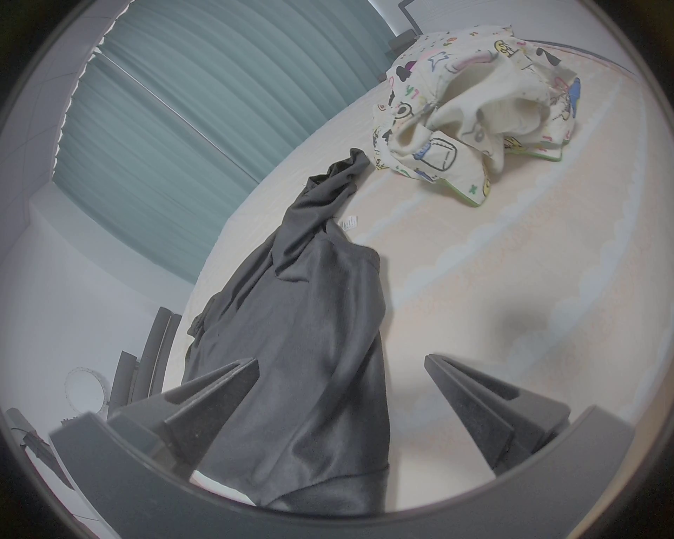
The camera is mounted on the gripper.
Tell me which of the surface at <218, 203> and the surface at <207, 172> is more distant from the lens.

The surface at <218, 203>

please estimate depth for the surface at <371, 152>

Roughly 11.0 inches

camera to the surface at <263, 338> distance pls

Roughly 7.5 inches

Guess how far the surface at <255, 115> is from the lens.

Roughly 41.5 inches

